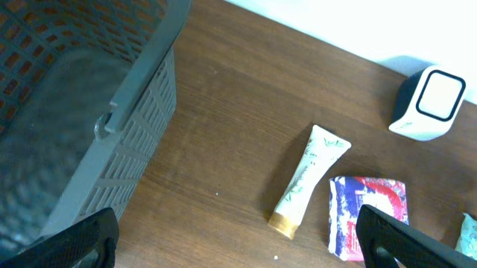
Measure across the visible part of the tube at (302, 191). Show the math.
Real size ≈ 20.8 cm
Endpoints: (281, 232), (333, 134)
Apparent size = sqrt((333 - 281)^2 + (232 - 134)^2) = 111 px
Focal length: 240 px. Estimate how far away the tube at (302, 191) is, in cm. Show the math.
Depth = focal length * real size / apparent size = 240 * 20.8 / 111 = 45.0 cm
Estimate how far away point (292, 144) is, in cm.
48.0
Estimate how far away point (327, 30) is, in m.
0.518
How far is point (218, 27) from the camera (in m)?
0.525
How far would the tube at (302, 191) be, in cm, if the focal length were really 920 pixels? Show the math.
Depth = focal length * real size / apparent size = 920 * 20.8 / 111 = 172.4 cm
